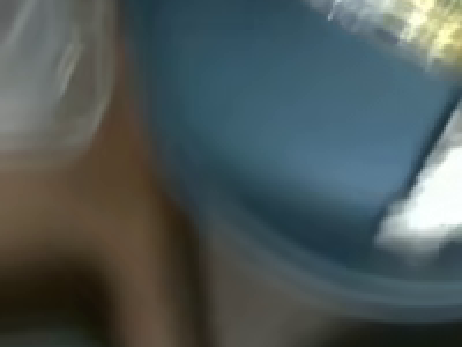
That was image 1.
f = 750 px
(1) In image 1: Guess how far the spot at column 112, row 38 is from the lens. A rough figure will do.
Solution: 28 centimeters
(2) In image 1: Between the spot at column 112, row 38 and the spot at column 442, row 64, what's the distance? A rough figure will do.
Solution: 13 centimeters
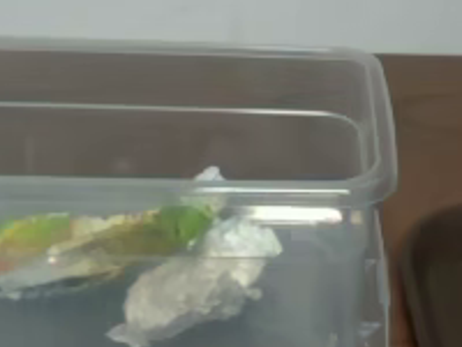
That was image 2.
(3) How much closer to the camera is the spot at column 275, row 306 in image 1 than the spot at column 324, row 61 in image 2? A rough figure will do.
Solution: 7 centimeters
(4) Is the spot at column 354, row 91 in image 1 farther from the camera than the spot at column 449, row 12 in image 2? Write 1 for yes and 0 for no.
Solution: 0
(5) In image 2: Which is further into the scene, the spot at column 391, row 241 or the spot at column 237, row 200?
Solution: The spot at column 391, row 241
